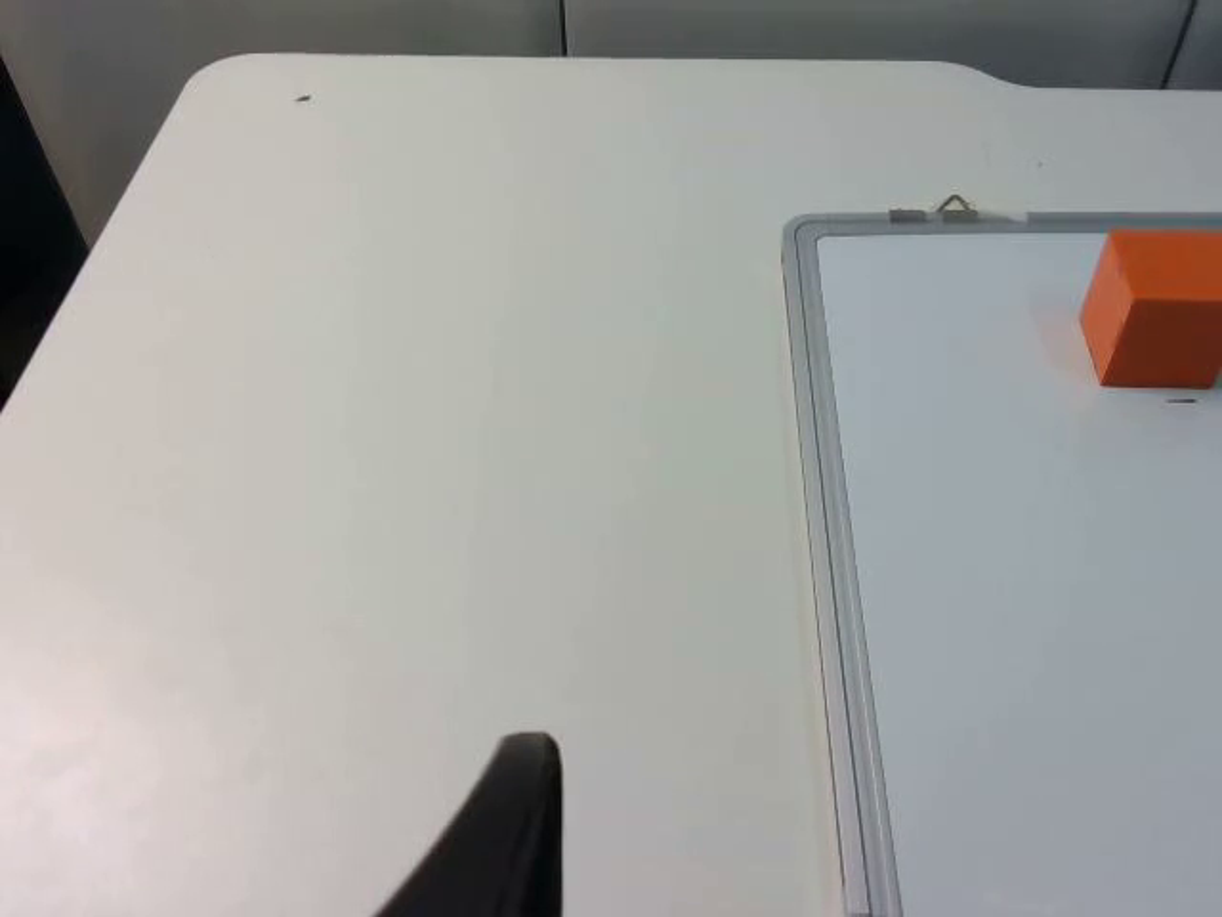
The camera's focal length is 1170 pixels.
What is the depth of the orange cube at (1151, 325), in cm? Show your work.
True span ≈ 6.9 cm
Endpoints: (1151, 230), (1151, 386)
Apparent span = 386 - 230 = 156 px
Depth = focal length * true span / apparent span = 1170 * 6.9 / 156 = 51.8 cm
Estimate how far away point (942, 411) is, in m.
0.527
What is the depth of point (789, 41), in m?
0.788
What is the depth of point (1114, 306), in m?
0.516
